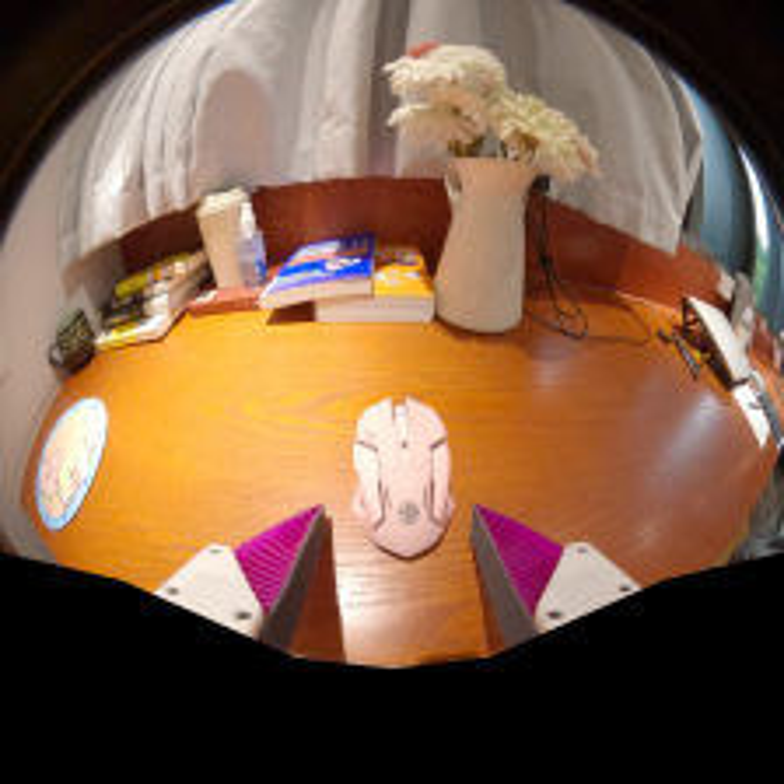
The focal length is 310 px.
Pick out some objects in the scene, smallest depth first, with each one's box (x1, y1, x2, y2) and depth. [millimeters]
pink computer mouse: [354, 396, 455, 556], 192 mm
white ceramic vase: [434, 158, 542, 332], 326 mm
white paper cup: [196, 189, 248, 287], 333 mm
clear pump bottle: [238, 203, 266, 287], 365 mm
blue book: [259, 234, 374, 308], 375 mm
orange book: [315, 245, 434, 322], 382 mm
red book: [189, 287, 262, 315], 401 mm

